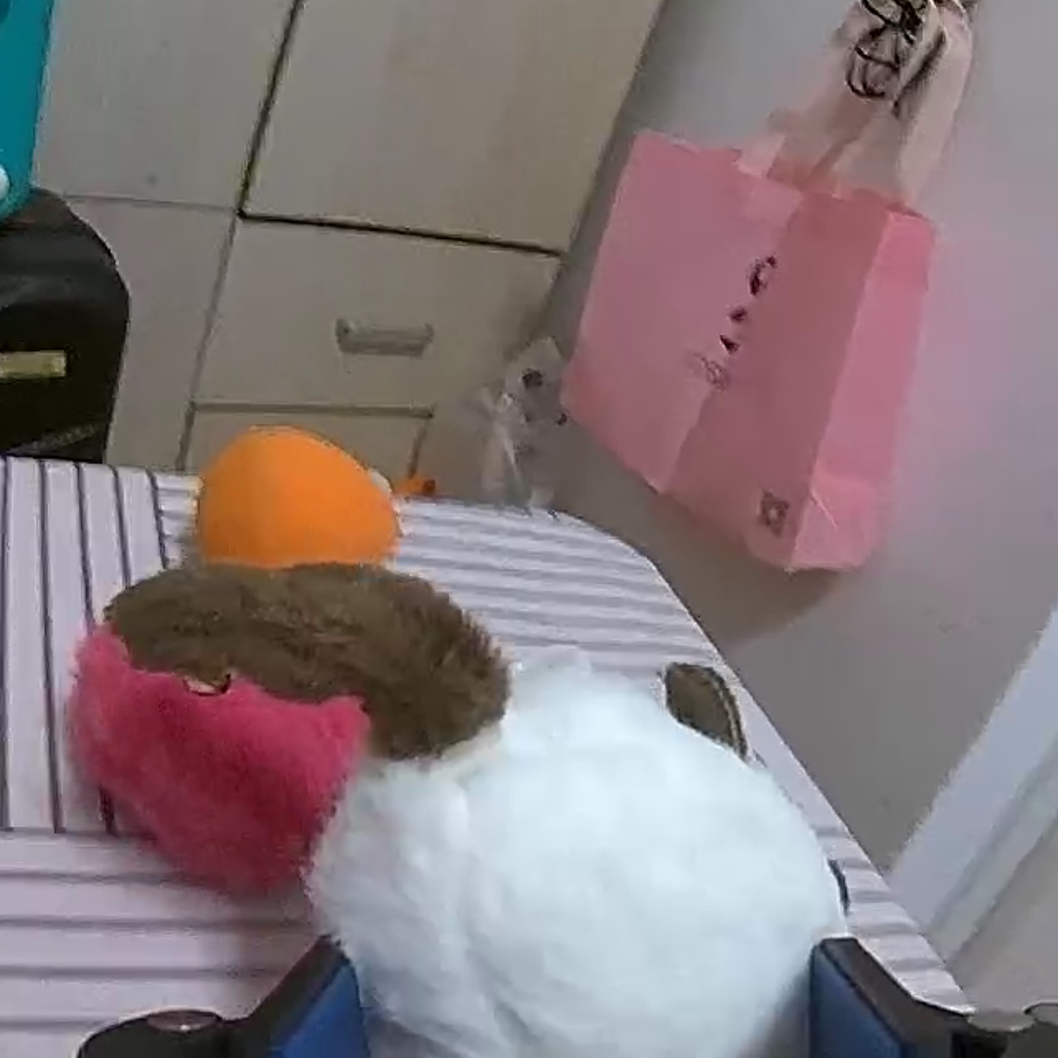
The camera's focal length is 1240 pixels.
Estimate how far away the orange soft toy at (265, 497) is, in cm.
30.1
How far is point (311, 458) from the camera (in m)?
0.281
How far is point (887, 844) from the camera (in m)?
0.872
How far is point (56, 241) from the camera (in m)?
0.746
